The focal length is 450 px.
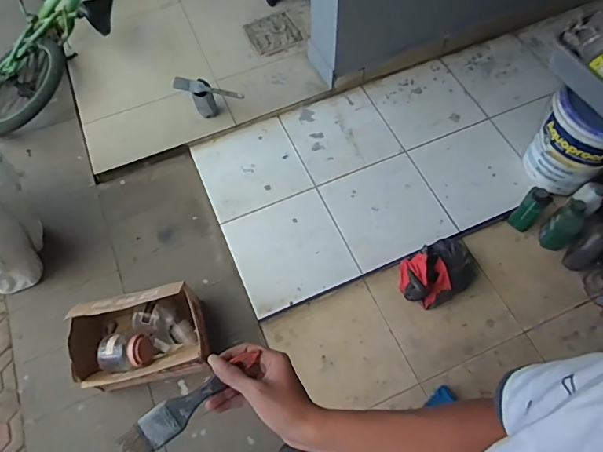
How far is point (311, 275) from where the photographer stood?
1662 mm

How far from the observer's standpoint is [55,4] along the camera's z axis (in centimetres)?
223.8

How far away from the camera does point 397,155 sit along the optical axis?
187.6cm

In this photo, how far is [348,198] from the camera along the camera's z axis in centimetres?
179.1

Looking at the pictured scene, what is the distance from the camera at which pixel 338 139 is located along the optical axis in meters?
1.923

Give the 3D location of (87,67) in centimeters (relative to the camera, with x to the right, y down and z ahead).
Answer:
(-104.1, -77.4, 219.1)

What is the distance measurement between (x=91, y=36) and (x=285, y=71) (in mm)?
980

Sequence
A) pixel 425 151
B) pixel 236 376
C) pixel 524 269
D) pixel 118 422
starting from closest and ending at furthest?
1. pixel 236 376
2. pixel 118 422
3. pixel 524 269
4. pixel 425 151

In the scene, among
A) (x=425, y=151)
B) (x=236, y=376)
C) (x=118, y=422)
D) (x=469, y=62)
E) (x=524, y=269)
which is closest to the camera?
(x=236, y=376)

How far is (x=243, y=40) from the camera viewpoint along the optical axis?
7.412ft

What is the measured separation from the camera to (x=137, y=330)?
1479mm

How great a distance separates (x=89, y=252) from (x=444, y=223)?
1388 millimetres

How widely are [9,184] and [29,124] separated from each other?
739 mm

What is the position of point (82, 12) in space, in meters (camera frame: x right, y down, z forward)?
(-0.977, -0.956, 2.012)

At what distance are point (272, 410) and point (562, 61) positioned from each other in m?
1.488

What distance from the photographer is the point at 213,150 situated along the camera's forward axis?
193.2 centimetres

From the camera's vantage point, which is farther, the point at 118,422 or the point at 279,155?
the point at 279,155

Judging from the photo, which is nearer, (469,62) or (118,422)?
(118,422)

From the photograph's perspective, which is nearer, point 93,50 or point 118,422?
point 118,422

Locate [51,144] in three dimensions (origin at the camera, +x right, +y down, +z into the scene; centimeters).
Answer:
(-112.4, -36.5, 202.4)

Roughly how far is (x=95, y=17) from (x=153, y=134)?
59.2cm

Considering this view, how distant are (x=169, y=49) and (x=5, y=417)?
5.495 feet

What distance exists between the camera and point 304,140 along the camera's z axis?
6.321ft
